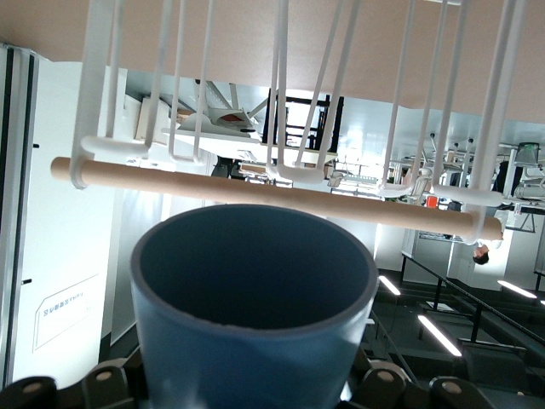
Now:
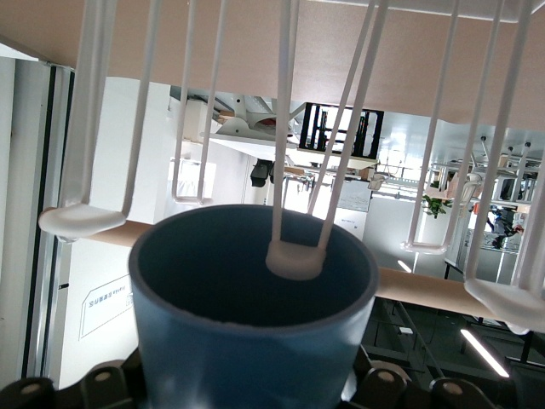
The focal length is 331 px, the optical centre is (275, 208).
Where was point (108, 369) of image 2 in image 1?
on the gripper
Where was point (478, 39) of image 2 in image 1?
[430, 22]
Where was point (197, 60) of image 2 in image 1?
[172, 43]
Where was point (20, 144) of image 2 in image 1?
out of view
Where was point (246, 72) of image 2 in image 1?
[219, 55]
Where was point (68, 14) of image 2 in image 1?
out of view
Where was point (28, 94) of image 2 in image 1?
out of view
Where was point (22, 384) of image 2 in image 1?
on the gripper
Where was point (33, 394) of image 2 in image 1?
on the gripper
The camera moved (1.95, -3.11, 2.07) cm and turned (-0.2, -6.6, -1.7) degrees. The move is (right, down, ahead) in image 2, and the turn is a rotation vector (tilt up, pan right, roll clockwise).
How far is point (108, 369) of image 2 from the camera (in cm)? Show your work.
Match in image 1: it moves with the camera, so can't triangulate
Depth by eye ≈ 11.0 cm
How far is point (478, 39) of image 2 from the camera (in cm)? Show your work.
Match in image 1: (430, 22)
Lens distortion: small
Corrected for the turn = (430, 22) rotated by (0.2, 6.6, 1.7) degrees = (486, 14)
Disparity in y = 14 − 39 = -25 px
Pixels from centre = 14 − 208 = -194 px
Depth = (focal length × move down − pixels from centre × move ahead) / disparity = (331 × (-3.11) − (-194) × 2.07) / (-25) = (-1029.41 − (-401.58)) / (-25) = -627.83 / (-25) = 25.1 cm
